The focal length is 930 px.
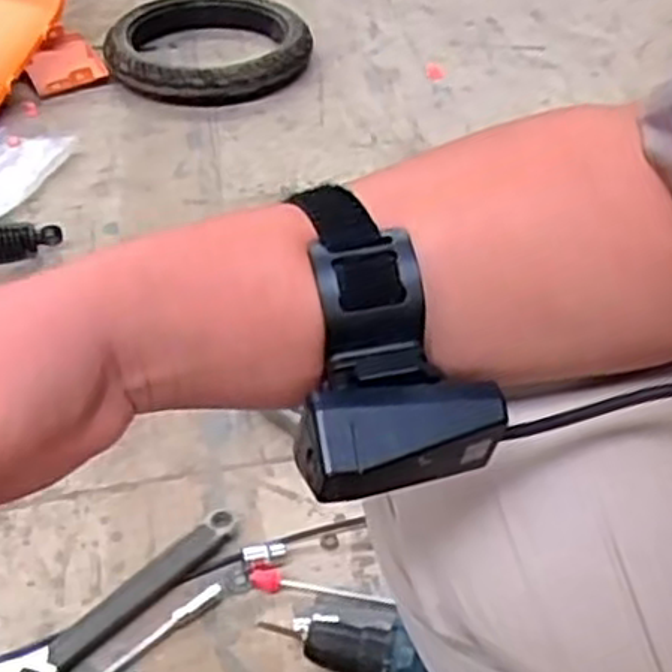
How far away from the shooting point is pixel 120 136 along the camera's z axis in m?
1.42

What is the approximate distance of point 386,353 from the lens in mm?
327

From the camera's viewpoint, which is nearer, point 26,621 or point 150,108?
point 26,621

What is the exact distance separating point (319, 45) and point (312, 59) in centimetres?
5.6

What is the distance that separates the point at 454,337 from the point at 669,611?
0.13 m

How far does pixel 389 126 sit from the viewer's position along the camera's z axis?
1.48 m

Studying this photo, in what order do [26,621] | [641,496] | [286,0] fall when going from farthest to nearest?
[286,0]
[26,621]
[641,496]

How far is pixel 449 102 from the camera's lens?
155.4 cm

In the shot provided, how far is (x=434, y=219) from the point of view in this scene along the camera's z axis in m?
0.33

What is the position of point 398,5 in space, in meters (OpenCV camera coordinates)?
(0.126, -0.671, 1.860)

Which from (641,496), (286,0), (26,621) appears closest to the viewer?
(641,496)

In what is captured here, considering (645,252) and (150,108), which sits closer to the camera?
(645,252)

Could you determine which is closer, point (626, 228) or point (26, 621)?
point (626, 228)

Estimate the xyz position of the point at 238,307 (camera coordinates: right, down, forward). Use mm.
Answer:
(-33, -10, 307)

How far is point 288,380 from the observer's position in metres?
0.33

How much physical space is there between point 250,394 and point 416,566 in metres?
0.12

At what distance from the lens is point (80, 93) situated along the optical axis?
1.50 metres

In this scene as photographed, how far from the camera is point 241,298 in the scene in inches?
12.08

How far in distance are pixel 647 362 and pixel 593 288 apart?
1.97 inches

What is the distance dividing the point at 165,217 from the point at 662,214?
1012mm

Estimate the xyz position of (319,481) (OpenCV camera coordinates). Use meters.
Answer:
(-0.006, 0.047, 0.307)

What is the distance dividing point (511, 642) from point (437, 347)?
13.4 cm

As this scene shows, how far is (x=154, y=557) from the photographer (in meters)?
0.85
